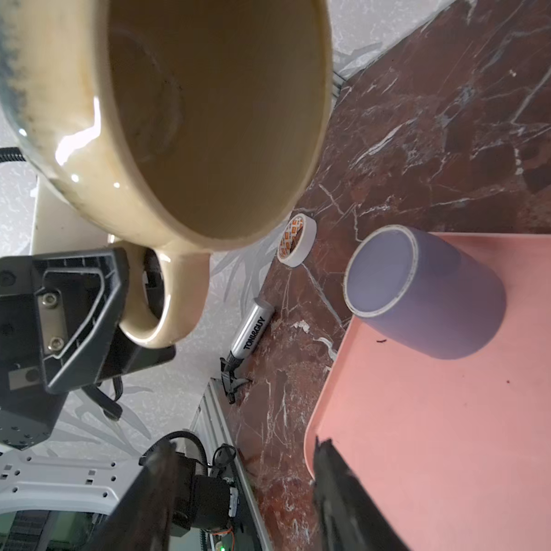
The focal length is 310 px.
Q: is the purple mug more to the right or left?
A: right
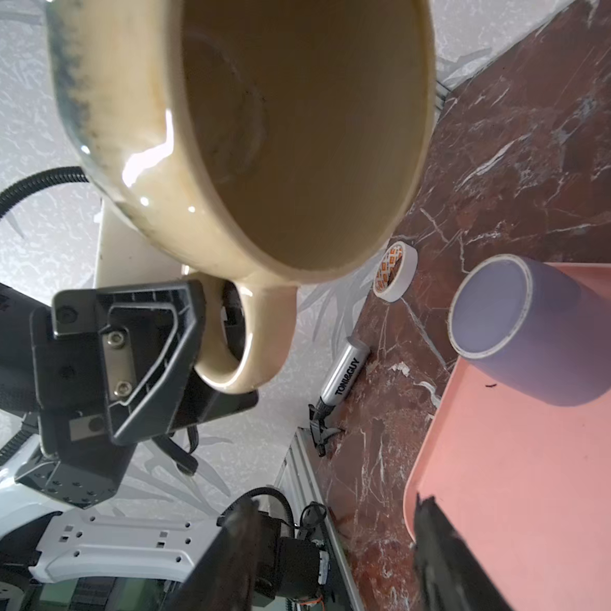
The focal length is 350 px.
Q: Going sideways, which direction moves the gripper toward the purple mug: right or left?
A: right
